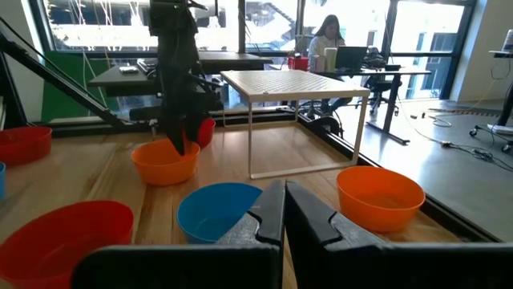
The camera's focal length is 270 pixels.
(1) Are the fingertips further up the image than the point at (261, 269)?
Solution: yes
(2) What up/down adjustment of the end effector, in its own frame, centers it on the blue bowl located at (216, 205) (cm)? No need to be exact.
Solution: down 15 cm
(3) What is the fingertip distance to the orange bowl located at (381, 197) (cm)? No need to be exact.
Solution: 36 cm
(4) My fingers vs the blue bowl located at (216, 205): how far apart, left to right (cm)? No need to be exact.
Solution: left 7 cm
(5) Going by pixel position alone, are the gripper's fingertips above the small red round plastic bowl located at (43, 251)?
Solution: yes
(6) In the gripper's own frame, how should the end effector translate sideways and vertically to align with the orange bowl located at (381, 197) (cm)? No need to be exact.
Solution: right 18 cm, down 17 cm
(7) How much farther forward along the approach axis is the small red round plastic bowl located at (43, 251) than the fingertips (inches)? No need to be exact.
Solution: 6 in
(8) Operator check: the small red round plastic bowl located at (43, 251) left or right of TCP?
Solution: left
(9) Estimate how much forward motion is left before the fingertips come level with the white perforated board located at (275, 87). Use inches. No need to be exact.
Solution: 15 in
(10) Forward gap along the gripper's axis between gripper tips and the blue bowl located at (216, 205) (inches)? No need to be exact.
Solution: 9 in
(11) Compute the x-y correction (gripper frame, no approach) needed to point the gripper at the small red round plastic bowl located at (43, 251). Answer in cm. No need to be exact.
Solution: left 26 cm, down 16 cm
